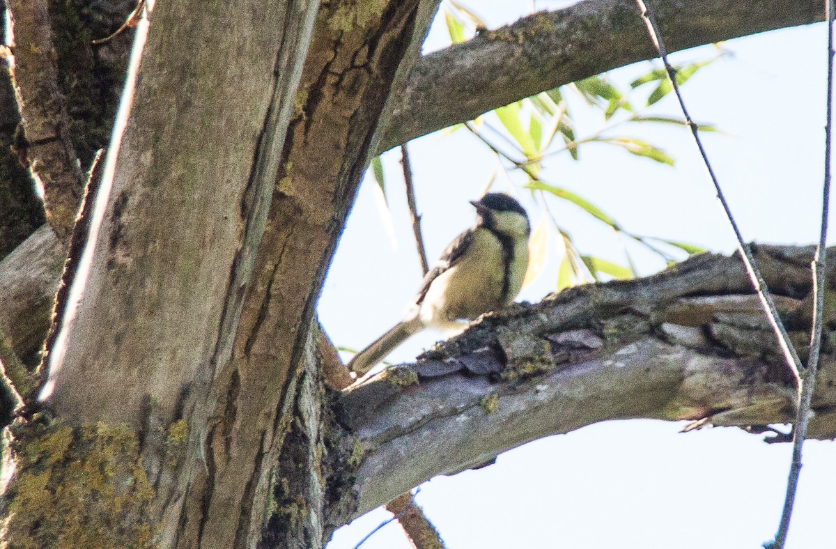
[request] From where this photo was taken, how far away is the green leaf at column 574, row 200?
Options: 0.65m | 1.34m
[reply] 0.65m
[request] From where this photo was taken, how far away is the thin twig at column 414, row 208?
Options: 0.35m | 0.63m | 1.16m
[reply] 0.63m
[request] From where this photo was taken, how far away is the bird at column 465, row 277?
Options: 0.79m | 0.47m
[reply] 0.79m
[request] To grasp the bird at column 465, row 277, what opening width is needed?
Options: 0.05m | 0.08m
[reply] 0.05m
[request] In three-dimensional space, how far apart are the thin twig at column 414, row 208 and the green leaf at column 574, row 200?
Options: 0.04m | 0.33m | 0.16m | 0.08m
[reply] 0.08m
